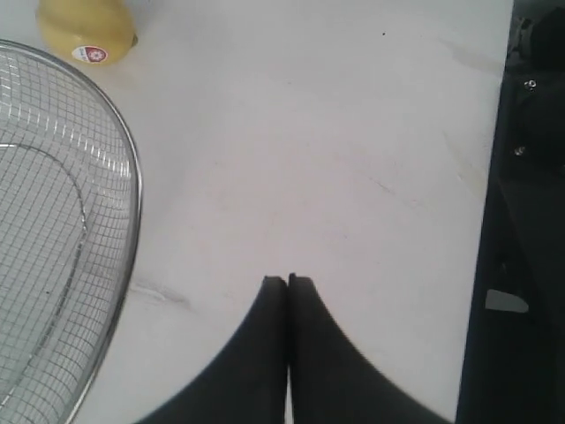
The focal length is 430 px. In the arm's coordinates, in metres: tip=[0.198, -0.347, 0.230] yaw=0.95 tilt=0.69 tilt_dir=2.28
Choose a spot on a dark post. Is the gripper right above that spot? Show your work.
Dark post: pixel (512, 248)
Where the gripper would land: (229, 321)
Gap right in the image ≈ 0.228 m
Gap up in the image ≈ 0.058 m
Image right, in the arm's axes = (cos(yaw), sin(yaw)) = (cos(0.95), sin(0.95)) = (0.582, 0.813)
Image up, in the arm's axes = (-sin(yaw), cos(yaw)) = (-0.813, 0.582)
Move = gap right × image right + gap up × image up = 0.228 × (0.582, 0.813) + 0.058 × (-0.813, 0.582) = (0.086, 0.219) m
Goal = tip + move = (0.198, -0.347) + (0.086, 0.219) = (0.284, -0.128) m
Length of the move = √(0.086² + 0.219²) = 0.235 m
Lined up (within 0.02 m)? 0.235 ≥ 0.02, so no
